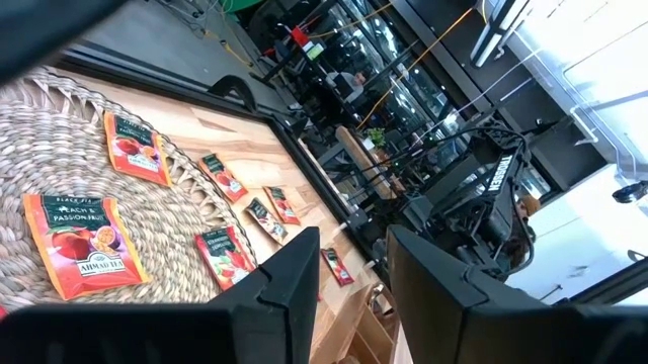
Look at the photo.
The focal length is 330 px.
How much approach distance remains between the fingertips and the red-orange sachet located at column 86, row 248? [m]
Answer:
0.096 meters
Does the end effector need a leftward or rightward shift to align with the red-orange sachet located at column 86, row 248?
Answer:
left
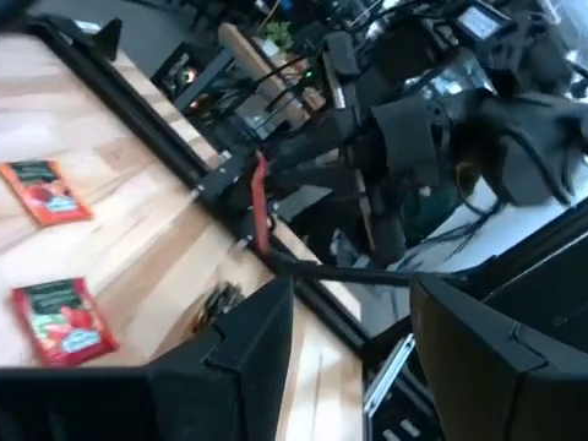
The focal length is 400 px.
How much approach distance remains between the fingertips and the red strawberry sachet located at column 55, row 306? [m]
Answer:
0.187 meters
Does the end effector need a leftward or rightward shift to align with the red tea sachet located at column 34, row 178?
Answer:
left
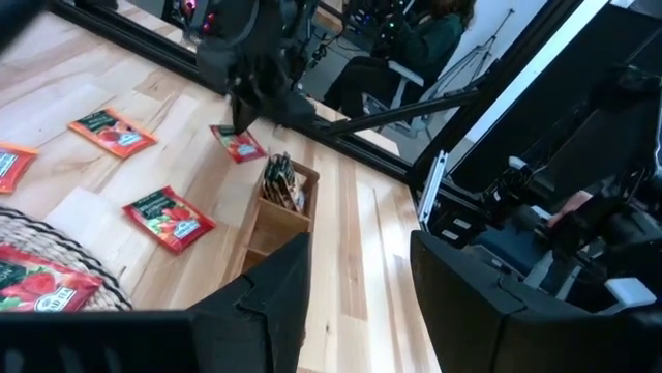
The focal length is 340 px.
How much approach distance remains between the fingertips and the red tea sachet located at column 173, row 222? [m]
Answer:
0.233 meters
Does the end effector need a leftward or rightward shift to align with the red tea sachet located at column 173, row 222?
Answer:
left
